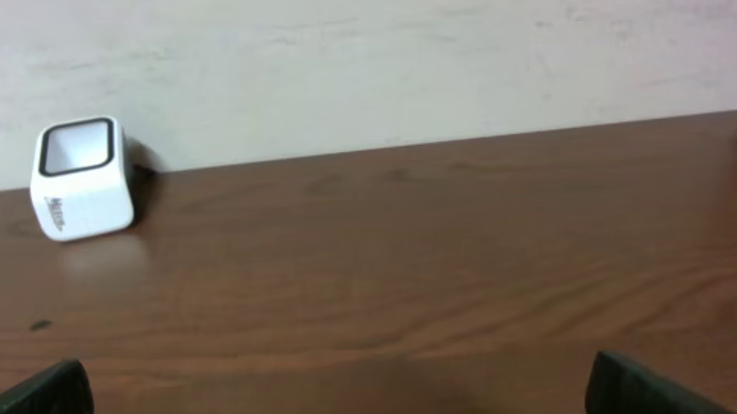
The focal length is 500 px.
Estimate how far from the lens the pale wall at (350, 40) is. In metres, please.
Around 0.551 m.
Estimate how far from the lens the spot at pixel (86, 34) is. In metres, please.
Around 0.514 m.
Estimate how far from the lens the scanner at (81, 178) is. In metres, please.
Around 0.448 m.
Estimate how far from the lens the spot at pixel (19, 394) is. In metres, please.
Around 0.073 m.
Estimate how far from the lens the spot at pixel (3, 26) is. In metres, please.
Around 0.500 m.
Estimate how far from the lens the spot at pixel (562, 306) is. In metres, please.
Around 0.361 m.
